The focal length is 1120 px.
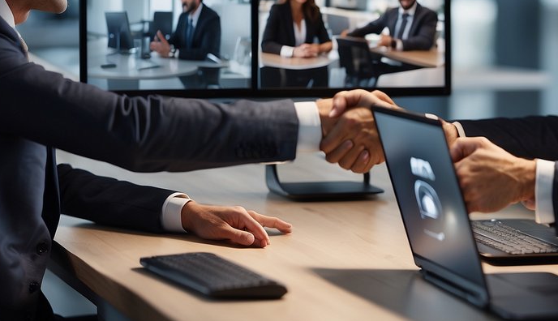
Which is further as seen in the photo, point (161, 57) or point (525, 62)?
point (525, 62)

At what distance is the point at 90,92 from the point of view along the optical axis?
6.23ft

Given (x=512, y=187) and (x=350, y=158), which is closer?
(x=512, y=187)

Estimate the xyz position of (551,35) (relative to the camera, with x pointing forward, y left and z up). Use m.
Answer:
(7.55, -1.85, 0.85)

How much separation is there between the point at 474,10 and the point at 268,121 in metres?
5.82

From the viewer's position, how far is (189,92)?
106 inches

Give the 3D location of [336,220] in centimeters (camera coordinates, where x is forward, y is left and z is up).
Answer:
(238, -12, -13)

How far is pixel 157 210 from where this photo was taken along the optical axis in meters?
2.19

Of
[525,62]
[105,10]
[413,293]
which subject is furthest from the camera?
[525,62]

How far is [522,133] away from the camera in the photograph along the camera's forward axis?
2.70 m

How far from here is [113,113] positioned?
74.4 inches

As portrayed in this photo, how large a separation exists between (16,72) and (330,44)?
1.07m

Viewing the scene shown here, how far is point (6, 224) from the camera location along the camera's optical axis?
1.90 m

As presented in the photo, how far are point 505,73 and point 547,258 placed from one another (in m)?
5.75

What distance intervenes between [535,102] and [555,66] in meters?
0.28

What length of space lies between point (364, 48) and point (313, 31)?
14 centimetres

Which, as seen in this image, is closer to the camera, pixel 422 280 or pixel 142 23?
pixel 422 280

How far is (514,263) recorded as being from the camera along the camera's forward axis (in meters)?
1.91

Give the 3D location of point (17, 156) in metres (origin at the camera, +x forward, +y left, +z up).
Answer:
(1.91, 0.44, 0.01)

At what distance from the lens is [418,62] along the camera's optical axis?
280 cm

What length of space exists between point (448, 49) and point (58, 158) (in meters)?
1.25

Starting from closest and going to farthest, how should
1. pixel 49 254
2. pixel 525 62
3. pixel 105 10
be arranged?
pixel 49 254, pixel 105 10, pixel 525 62

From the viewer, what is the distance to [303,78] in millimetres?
2762
